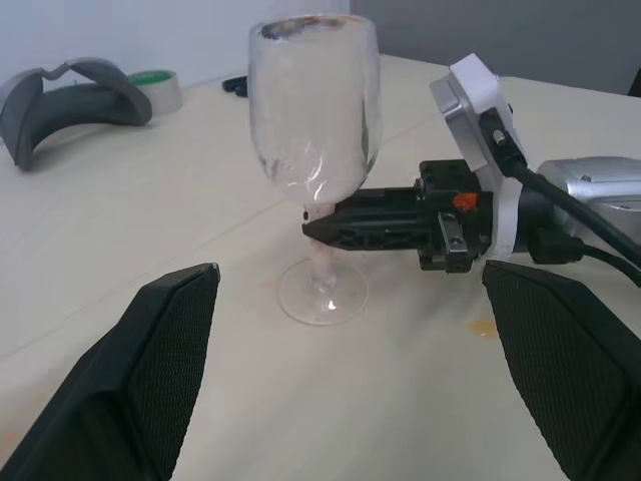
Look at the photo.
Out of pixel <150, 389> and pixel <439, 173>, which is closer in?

pixel <150, 389>

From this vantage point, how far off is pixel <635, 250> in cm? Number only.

16.5

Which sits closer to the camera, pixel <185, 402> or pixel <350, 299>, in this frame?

pixel <185, 402>

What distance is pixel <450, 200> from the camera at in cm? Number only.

20.0

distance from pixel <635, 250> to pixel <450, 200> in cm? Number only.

8.0

